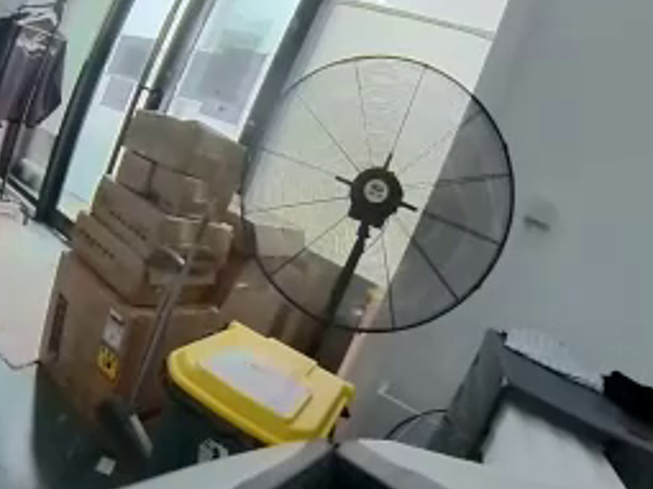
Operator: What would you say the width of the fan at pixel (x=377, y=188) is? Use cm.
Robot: My estimate is 78.7 cm.
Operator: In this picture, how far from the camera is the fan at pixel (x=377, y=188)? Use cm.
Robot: Estimated at 101.2 cm.
